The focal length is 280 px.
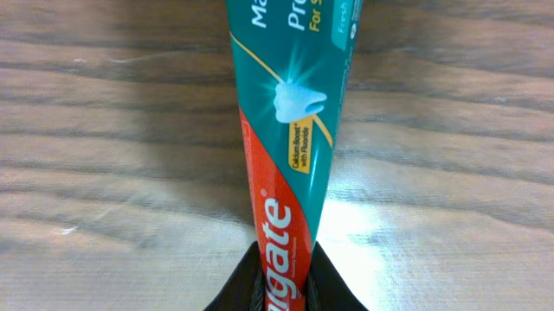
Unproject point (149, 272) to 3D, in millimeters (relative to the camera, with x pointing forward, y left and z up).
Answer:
(115, 53, -48)

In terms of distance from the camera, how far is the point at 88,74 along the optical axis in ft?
0.27

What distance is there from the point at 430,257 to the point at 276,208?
84 millimetres

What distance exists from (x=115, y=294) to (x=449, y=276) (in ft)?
0.47

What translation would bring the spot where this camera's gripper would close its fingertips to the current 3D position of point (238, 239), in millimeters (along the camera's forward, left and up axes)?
(13, 14, 1)

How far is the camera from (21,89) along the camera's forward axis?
3.30 inches

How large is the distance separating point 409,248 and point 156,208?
98mm

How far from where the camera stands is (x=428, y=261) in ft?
0.37

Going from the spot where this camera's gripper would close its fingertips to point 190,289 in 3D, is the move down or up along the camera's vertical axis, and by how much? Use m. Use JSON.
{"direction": "down", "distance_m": 0.023}

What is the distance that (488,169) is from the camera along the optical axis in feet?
0.32

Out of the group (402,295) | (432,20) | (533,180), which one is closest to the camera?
(432,20)

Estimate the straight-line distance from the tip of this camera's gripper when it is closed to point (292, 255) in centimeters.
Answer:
2.8

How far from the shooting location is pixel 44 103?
0.09 m

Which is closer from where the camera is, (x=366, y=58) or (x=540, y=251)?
(x=366, y=58)

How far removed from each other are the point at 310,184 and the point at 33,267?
12.4 centimetres

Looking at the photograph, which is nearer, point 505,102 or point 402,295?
point 505,102

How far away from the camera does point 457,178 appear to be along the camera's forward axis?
0.10 m

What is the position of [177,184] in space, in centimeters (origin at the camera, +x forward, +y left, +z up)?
(9.8, 3.5, -1.0)

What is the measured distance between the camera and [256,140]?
0.06 meters

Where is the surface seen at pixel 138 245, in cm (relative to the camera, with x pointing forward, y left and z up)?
(10.9, 5.4, -3.5)

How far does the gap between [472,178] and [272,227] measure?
0.08m

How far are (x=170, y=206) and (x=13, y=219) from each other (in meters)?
0.06

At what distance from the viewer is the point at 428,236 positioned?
108 millimetres

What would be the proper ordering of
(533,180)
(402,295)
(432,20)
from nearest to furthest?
(432,20) < (533,180) < (402,295)

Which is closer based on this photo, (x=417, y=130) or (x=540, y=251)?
(x=417, y=130)

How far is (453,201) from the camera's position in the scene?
0.10m

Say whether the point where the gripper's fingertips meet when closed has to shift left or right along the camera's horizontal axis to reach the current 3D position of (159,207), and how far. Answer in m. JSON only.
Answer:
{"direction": "left", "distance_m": 0.042}
